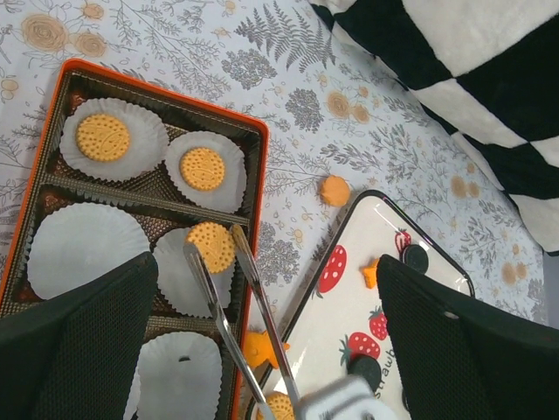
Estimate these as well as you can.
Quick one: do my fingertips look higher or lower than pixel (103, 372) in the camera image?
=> higher
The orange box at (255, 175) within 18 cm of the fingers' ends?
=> no
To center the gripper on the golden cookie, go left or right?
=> left
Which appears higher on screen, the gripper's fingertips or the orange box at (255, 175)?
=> the orange box at (255, 175)
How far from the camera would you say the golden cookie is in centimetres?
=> ~32.8 cm
